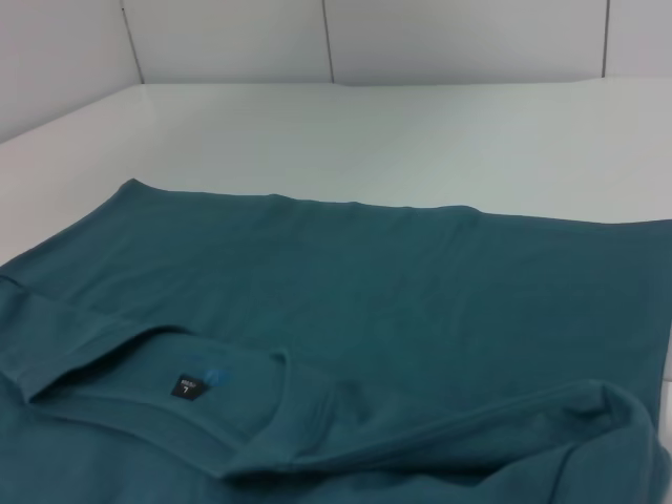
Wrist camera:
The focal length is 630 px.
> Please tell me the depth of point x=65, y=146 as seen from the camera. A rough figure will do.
870 mm
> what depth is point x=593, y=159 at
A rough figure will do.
619 mm
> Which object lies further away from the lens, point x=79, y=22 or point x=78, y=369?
point x=79, y=22
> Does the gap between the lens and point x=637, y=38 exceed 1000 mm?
no
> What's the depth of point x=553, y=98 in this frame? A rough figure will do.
797 mm
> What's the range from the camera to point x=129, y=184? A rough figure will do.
686 mm
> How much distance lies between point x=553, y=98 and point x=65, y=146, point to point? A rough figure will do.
644 mm
